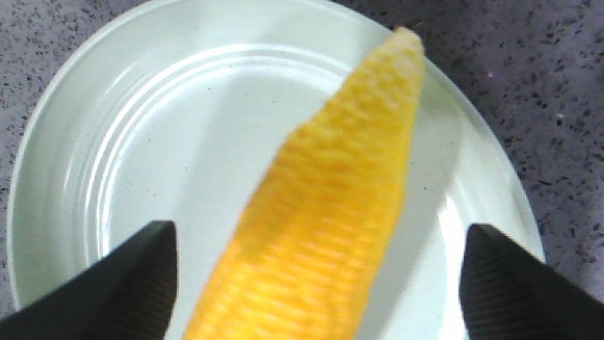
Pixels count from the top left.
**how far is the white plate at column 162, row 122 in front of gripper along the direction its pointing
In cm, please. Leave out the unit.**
8.1

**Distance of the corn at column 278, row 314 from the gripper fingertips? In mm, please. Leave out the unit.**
21

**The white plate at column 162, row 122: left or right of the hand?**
left

